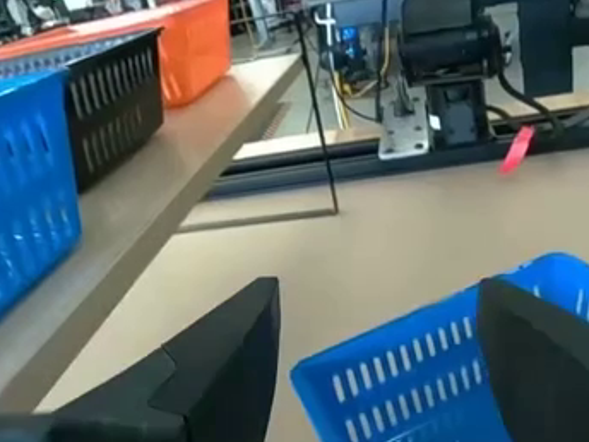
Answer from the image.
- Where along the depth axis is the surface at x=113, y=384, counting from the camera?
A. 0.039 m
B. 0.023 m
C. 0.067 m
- C. 0.067 m
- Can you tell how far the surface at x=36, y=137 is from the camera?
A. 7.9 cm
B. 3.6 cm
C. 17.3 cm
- C. 17.3 cm
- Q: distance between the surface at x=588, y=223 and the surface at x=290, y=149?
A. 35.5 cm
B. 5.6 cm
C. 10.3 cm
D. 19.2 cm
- A. 35.5 cm
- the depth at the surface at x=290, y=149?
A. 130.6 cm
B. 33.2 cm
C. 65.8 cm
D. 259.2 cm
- C. 65.8 cm
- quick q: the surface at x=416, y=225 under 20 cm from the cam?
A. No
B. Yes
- A. No
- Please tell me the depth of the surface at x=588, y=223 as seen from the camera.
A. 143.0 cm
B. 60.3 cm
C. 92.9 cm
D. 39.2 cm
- D. 39.2 cm
